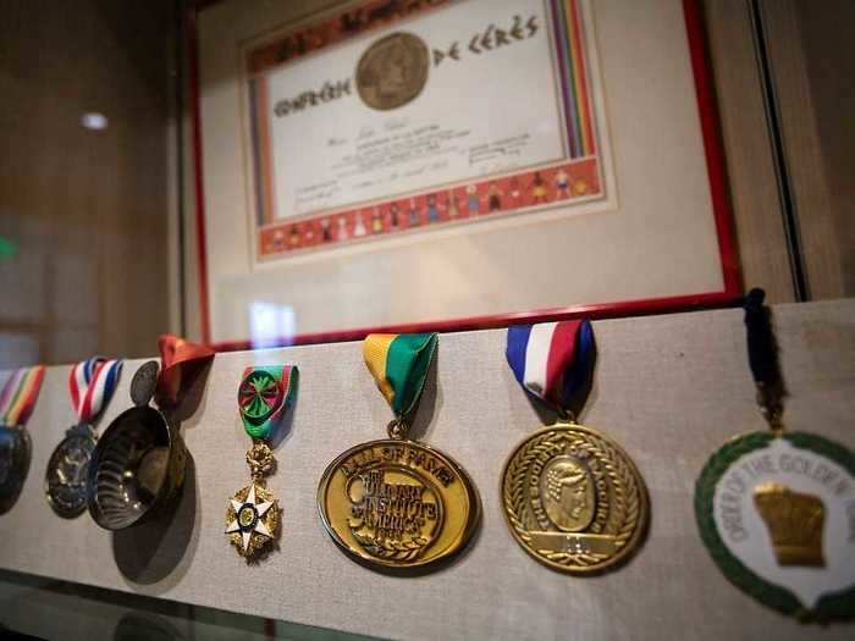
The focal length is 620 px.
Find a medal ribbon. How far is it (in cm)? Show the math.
Location: (765, 358)
Opposite edges: (754, 288), (776, 429)
Apparent size = √((776 - 754)² + (429 - 288)²) = 143 px
Actual size ≈ 5.7 cm
Distance = focal length × actual size / apparent size = 620 × 5.7 / 143 = 24.7 cm
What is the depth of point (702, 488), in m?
0.249
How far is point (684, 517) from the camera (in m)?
0.252
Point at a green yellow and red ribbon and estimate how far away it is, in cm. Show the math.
Location: (400, 366)
Opposite edges: (398, 333), (401, 416)
Apparent size = √((401 - 398)² + (416 - 333)²) = 83 px
Actual size ≈ 4.0 cm
Distance = focal length × actual size / apparent size = 620 × 4.0 / 83 = 29.9 cm
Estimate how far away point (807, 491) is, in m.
0.235
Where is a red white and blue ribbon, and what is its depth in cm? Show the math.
Location: (552, 358)
Opposite edges: (508, 362), (595, 355)
Apparent size = √((595 - 508)² + (362 - 355)²) = 87 px
Actual size ≈ 3.8 cm
Distance = focal length × actual size / apparent size = 620 × 3.8 / 87 = 27.1 cm
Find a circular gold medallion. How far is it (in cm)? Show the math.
Location: (397, 503)
Opposite edges: (318, 491), (479, 515)
Apparent size = √((479 - 318)² + (515 - 491)²) = 163 px
Actual size ≈ 7.6 cm
Distance = focal length × actual size / apparent size = 620 × 7.6 / 163 = 28.9 cm
